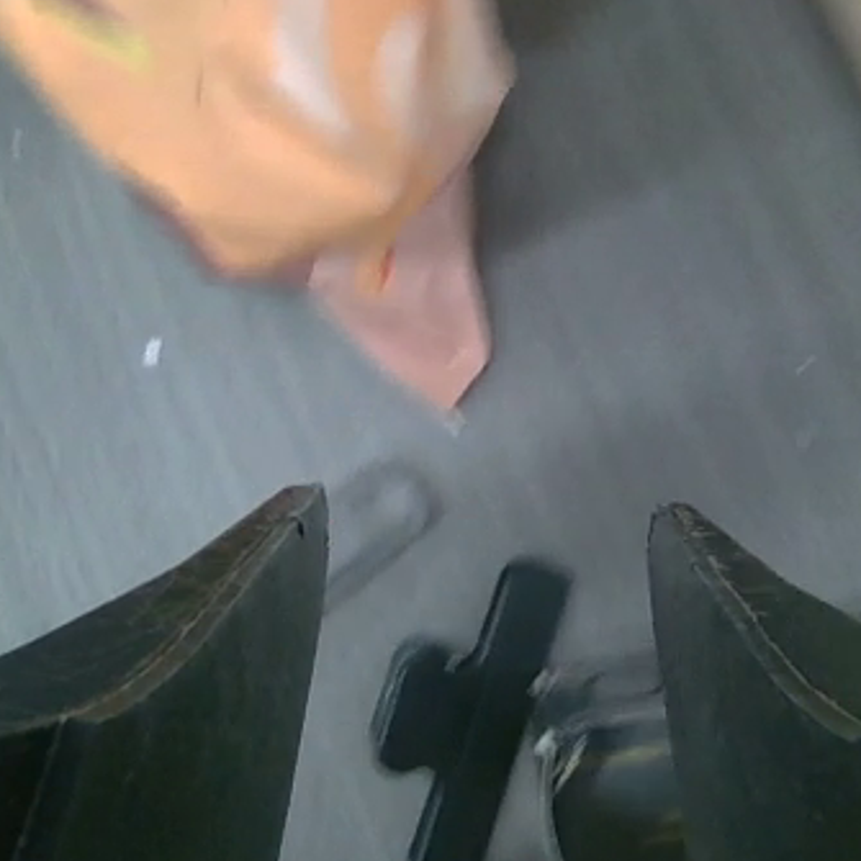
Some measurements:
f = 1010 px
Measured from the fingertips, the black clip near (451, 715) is 16.7 centimetres away.
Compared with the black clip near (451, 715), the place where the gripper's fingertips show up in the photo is higher.
